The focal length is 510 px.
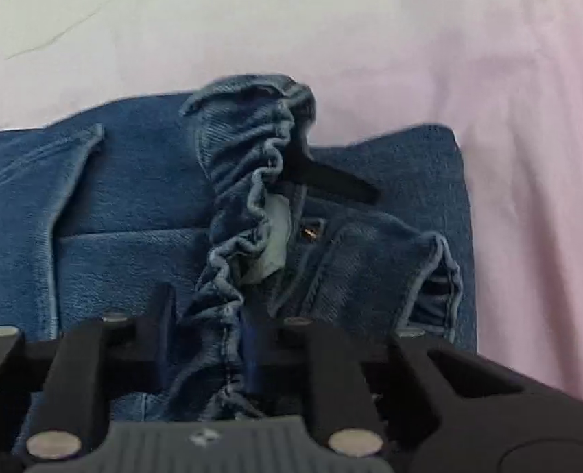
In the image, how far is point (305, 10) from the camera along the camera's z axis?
0.329m

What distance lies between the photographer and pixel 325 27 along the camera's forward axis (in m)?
0.320

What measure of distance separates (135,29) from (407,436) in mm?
364

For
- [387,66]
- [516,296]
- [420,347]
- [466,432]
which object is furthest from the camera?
[387,66]

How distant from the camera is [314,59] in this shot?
31.1 cm

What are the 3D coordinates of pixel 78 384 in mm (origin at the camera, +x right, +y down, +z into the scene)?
(-32, 24, 70)

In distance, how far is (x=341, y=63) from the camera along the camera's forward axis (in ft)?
1.005

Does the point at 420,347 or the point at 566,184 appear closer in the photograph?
the point at 420,347

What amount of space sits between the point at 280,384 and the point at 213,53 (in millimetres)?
285

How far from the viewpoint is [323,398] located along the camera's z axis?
0.073m

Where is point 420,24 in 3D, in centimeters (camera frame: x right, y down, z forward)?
(8.9, -13.6, 30.7)

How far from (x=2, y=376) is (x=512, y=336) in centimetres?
22.3

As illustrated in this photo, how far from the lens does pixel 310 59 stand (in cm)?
31.1

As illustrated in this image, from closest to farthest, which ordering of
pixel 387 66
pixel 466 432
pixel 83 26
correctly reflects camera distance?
pixel 466 432 < pixel 387 66 < pixel 83 26

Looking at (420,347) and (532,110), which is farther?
(532,110)

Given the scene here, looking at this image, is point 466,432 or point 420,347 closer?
point 466,432

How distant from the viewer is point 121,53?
34.8cm

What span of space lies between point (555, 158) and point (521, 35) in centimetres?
9.3

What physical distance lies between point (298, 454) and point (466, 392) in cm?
3.8

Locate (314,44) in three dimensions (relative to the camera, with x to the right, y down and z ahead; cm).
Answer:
(1.7, -12.5, 31.6)

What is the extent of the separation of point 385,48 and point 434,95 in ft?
0.163

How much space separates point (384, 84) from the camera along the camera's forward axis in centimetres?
29.3

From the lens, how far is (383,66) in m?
0.299
